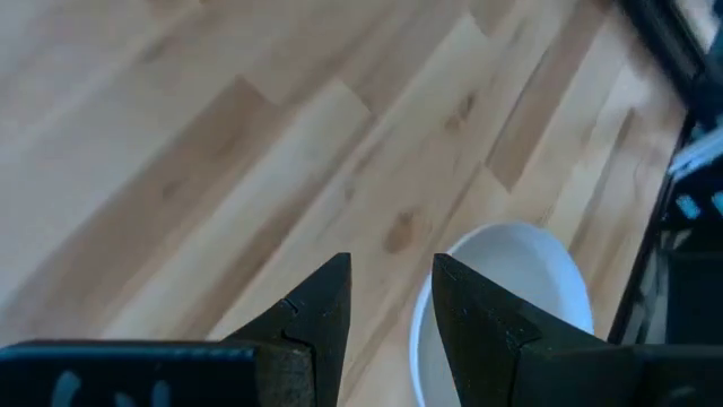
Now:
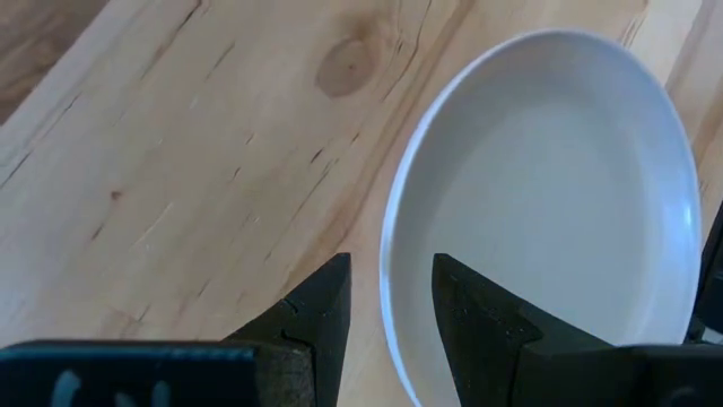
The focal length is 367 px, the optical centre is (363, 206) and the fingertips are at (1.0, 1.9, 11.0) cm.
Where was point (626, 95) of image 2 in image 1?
[546, 258]
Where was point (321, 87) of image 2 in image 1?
[385, 248]
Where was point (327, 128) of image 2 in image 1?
[385, 268]
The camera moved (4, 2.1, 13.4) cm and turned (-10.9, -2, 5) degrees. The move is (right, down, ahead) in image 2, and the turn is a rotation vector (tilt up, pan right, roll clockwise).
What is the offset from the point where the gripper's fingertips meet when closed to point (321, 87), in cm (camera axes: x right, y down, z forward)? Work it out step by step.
Same point in image 1: (385, 248)
Lens distortion: small
With the camera's turn undone = (385, 248) rotated by (10.9, 2, -5) degrees = (398, 175)
Disparity in y = 175 - 87 = 88 px
Pixels from centre = 175 - 206 = -31 px
Depth = (focal length × move down - pixels from centre × move ahead) / disparity = (367 × 2.1 - (-31) × 13.4) / 88 = (770.7 - (-415.4)) / 88 = 1186.1 / 88 = 13.5 cm
Right of the camera = (x - centre x) × depth / focal length = (321 - 363) × 13.5 / 367 = -1.5 cm
Down from the camera = (y - centre y) × depth / focal length = (87 - 206) × 13.5 / 367 = -4.4 cm
Offset = (right, down, depth) - fingertips = (-1.5, -4.4, 13.5) - (1.0, 1.9, 11.0) = (-2.5, -6.3, 2.5) cm
Would the fingertips close on that exact spot? no
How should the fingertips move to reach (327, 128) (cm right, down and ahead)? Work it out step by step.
Same point in image 1: (385, 268)
Lens distortion: small
With the camera's turn undone = (385, 268) rotated by (10.9, 2, -5) degrees = (400, 195)
Disparity in x = 400 - 327 = 73 px
Pixels from centre = 400 - 363 = 37 px
Depth = (focal length × move right - pixels from centre × move ahead) / disparity = (367 × 4 - 37 × 13.4) / 73 = (1468 - 495.8) / 73 = 972.2 / 73 = 13.3 cm
Right of the camera = (x - centre x) × depth / focal length = (327 - 363) × 13.3 / 367 = -1.3 cm
Down from the camera = (y - centre y) × depth / focal length = (128 - 206) × 13.3 / 367 = -2.8 cm
Offset = (right, down, depth) - fingertips = (-1.3, -2.8, 13.3) - (1.0, 1.9, 11.0) = (-2.3, -4.7, 2.3) cm
Would the fingertips close on that exact spot? no
